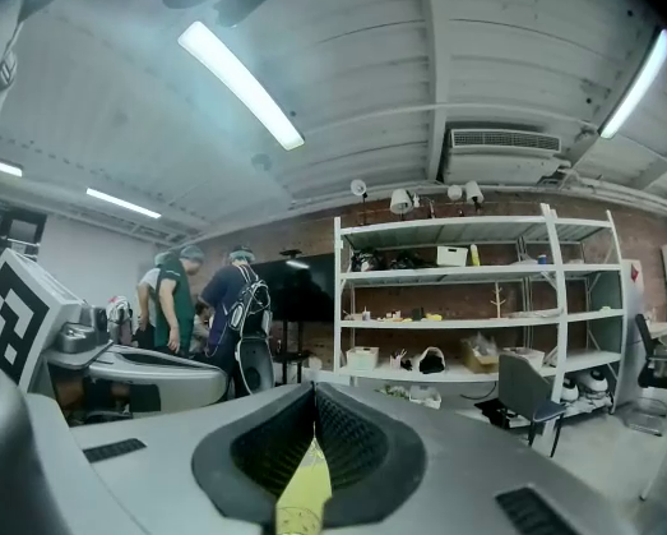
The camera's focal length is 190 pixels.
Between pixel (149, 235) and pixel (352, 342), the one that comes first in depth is pixel (352, 342).
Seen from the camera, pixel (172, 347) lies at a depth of 1.06 m.
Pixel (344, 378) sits 2.19 m from the camera.
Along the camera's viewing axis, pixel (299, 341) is 2.22 m out.
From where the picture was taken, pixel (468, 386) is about 1.80 m away.
